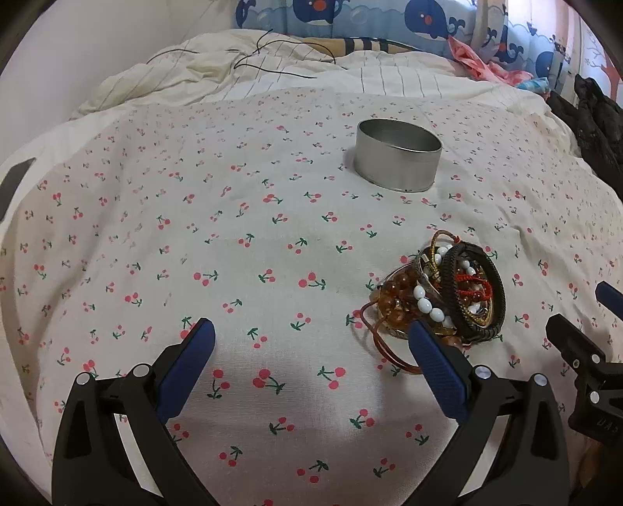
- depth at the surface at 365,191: 228 mm
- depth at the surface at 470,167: 255 mm
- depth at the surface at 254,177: 244 mm
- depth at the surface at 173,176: 253 mm
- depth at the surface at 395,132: 267 mm
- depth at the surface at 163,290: 164 mm
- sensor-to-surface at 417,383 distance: 114 mm
